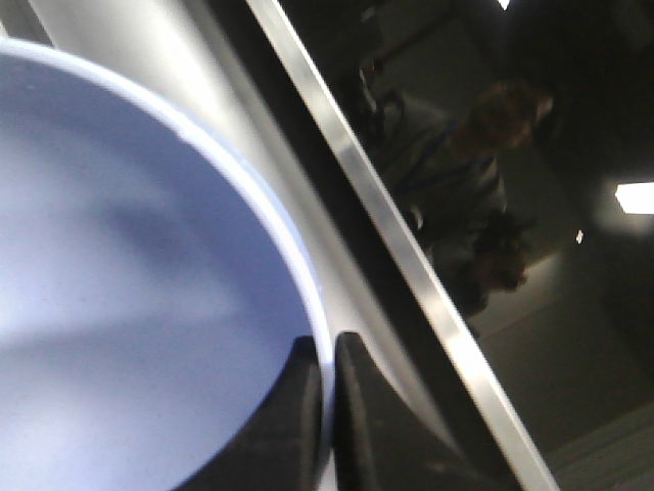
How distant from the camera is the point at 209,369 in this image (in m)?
0.17

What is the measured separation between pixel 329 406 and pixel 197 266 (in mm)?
86

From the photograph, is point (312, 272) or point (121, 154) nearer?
point (312, 272)

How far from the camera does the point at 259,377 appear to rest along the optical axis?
161 mm

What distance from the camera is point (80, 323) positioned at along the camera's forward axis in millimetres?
173

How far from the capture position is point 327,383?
97 millimetres

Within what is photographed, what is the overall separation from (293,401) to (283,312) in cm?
6.8

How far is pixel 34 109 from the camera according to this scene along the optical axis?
0.449 ft

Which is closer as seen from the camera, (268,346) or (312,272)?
(312,272)

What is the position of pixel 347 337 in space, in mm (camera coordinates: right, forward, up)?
(4, 111, -23)

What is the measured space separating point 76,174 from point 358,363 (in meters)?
0.11

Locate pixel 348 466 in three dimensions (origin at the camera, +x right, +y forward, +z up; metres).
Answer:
(0.003, 0.077, -0.036)

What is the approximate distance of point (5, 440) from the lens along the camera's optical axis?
166 millimetres

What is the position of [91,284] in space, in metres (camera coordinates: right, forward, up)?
(-0.082, 0.172, -0.017)

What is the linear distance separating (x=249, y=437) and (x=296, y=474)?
0.041 ft

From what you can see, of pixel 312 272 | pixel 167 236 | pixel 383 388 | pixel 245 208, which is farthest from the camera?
pixel 167 236

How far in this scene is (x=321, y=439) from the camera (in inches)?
3.69

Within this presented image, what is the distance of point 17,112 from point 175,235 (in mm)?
56

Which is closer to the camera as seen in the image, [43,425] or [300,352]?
[300,352]

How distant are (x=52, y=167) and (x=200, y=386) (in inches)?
3.29

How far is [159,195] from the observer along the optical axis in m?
0.16

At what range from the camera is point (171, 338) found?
0.17 metres

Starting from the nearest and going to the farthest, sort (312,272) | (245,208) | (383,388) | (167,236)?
(383,388)
(312,272)
(245,208)
(167,236)
